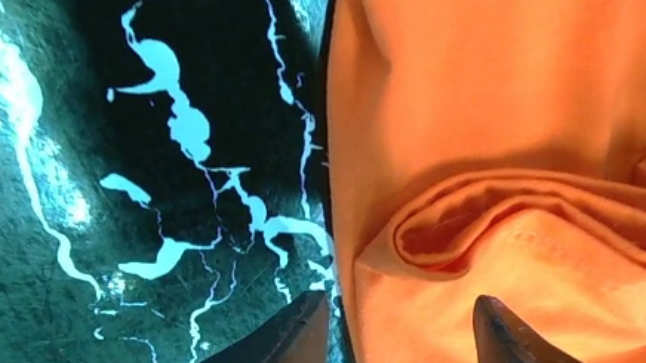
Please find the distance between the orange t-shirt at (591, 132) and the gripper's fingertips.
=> 0.072 meters from the fingertips.
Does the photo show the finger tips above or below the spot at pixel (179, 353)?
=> In the photo, the finger tips are above the spot at pixel (179, 353).
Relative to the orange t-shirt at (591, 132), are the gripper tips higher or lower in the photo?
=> In the photo, the gripper tips appear lower than the orange t-shirt at (591, 132).
